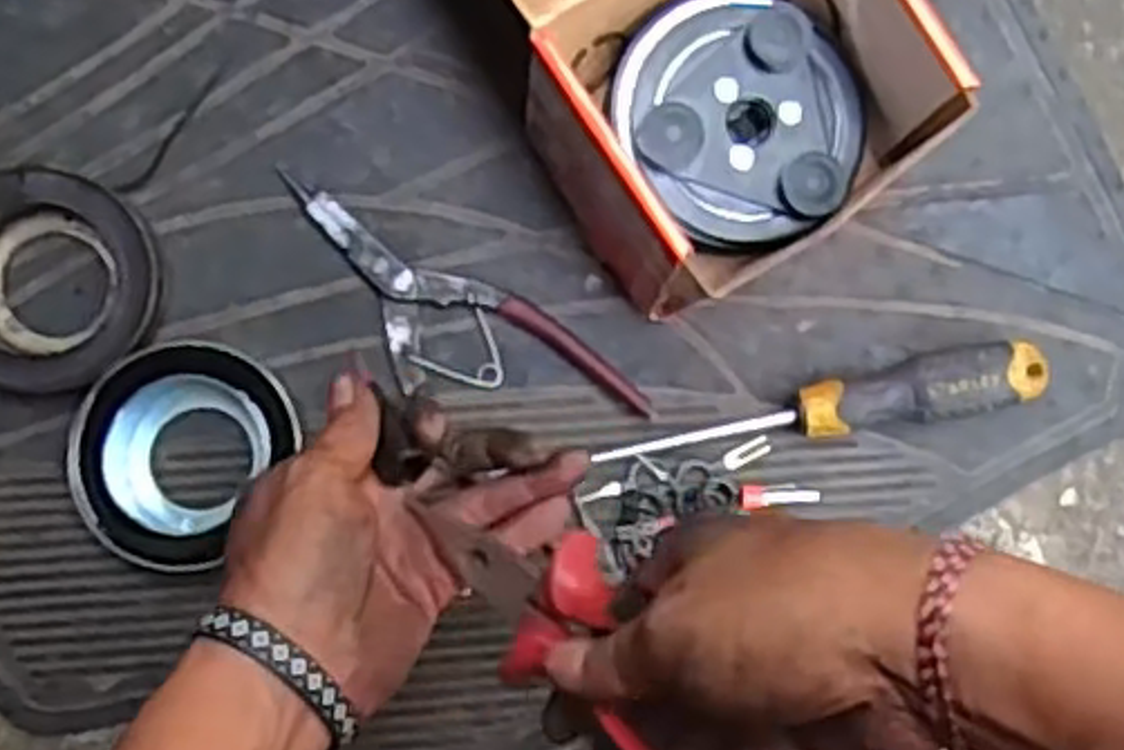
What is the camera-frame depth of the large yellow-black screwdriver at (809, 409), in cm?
58.1
